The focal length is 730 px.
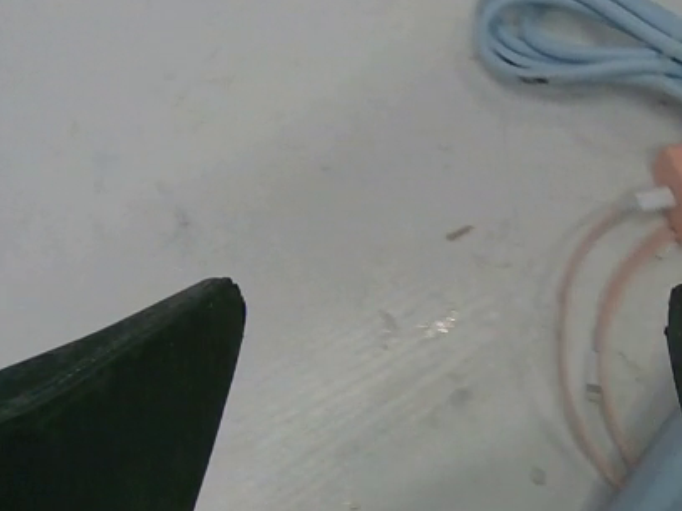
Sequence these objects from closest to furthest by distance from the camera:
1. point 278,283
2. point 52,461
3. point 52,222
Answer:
point 52,461 → point 278,283 → point 52,222

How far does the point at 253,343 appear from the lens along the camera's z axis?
32.8cm

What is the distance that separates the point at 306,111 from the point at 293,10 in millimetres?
55

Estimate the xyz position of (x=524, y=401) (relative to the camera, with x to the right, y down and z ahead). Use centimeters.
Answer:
(7.8, 6.3, 30.4)

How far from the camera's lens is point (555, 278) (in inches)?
12.35

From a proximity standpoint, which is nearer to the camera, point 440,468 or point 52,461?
point 52,461

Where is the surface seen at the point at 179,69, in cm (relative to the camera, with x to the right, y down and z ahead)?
(-7.6, -9.0, 36.5)

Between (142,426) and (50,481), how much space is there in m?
0.022

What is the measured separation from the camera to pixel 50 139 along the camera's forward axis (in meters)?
0.365

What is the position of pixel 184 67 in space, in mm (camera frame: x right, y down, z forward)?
(-74, -91, 364)

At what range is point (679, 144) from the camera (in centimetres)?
29.3

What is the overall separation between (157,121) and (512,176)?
0.169 m

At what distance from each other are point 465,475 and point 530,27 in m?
0.206

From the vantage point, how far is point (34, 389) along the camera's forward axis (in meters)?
0.097

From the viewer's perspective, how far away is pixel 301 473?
1.026ft

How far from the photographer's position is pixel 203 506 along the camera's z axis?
0.316m

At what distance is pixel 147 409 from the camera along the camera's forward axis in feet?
0.384

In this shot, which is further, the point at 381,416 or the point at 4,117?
the point at 4,117

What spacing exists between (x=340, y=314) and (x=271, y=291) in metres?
0.032

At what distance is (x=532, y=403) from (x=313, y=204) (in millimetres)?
132

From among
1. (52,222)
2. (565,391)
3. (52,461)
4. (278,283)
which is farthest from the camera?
(52,222)

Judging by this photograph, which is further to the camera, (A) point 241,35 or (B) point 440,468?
(A) point 241,35

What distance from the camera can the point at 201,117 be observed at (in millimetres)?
357
